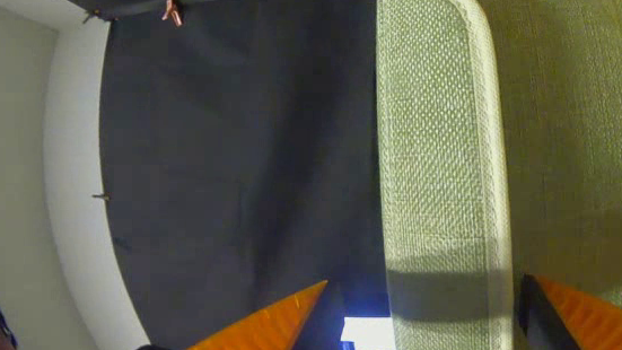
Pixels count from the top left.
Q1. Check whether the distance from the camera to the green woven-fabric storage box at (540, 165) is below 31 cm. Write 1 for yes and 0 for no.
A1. 1

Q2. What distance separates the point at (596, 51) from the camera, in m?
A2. ~0.134 m.

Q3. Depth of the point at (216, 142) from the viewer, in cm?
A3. ~112.9 cm.

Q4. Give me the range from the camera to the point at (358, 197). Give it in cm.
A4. ~99.8 cm.

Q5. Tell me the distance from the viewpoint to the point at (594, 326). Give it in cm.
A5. ~8.3 cm.

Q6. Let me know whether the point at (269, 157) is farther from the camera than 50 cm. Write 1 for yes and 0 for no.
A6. 1

